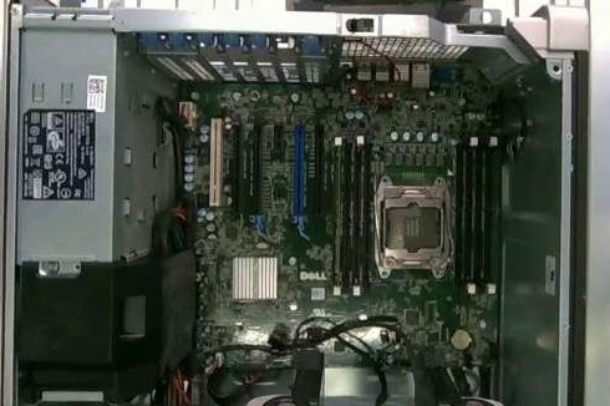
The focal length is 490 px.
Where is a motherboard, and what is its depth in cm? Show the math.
Pixel: (336, 189)
Endpoints: (196, 214), (484, 212)
Span in pixels = √((484 - 196)² + (214 - 212)²) = 288 px
True span ≈ 29.1 cm
Distance = focal length · true span / span in pixels = 490 · 29.1 / 288 = 49.5 cm
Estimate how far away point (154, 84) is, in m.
0.43
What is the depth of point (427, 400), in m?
0.11
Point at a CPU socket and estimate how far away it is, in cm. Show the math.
Pixel: (411, 213)
Endpoints: (413, 186), (413, 268)
Span in pixels = 268 - 186 = 82 px
True span ≈ 8.3 cm
Distance = focal length · true span / span in pixels = 490 · 8.3 / 82 = 49.6 cm
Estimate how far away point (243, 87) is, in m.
0.50
